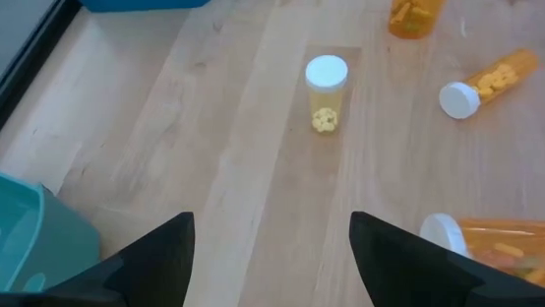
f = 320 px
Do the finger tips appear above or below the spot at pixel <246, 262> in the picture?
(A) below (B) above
B

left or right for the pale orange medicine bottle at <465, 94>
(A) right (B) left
A

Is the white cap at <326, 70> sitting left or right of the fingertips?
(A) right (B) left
A

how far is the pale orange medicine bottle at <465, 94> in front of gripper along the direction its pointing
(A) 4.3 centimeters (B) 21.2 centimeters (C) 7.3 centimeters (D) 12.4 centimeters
D

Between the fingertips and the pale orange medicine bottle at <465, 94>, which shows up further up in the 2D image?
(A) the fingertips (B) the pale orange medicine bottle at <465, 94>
B

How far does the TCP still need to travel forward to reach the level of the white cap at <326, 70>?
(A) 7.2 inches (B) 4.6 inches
B

